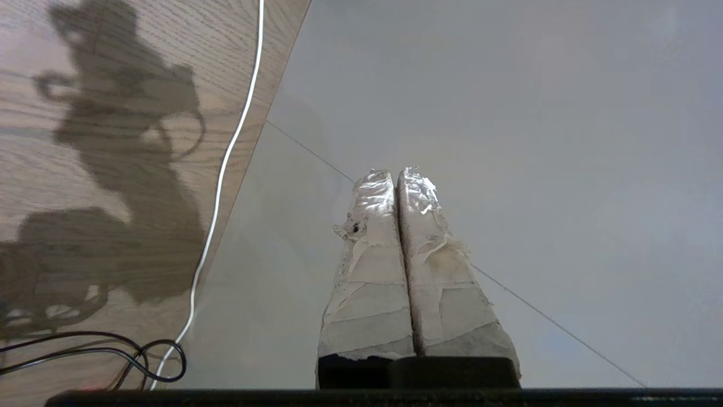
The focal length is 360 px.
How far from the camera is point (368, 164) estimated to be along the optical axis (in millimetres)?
506

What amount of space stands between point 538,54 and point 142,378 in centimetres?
92.6

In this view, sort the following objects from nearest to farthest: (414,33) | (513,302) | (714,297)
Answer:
(714,297)
(513,302)
(414,33)

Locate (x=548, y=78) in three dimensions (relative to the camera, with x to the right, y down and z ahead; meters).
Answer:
(0.190, -0.128, 0.365)

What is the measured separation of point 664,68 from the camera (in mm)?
306

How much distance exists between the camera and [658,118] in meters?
0.305

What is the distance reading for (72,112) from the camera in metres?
0.485

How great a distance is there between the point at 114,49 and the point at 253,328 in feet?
1.557

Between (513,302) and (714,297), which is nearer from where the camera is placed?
(714,297)

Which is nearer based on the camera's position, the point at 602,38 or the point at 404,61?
the point at 602,38

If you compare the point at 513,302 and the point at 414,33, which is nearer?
the point at 513,302

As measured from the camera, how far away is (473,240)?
1.309ft

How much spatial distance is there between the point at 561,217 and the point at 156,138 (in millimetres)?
577

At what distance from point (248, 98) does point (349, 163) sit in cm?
25.1

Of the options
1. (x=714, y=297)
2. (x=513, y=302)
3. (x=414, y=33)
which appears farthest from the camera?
(x=414, y=33)

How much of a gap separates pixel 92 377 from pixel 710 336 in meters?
0.902

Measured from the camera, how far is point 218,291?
2.363 feet

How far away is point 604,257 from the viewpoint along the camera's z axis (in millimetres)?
320

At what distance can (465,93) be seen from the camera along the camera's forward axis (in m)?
0.422

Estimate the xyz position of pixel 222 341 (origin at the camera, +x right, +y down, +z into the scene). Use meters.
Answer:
(-0.266, 0.262, 0.693)

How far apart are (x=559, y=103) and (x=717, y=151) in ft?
0.418

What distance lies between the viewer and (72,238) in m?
0.557

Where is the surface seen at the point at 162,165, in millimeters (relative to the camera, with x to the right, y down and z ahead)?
(-331, -65, 601)
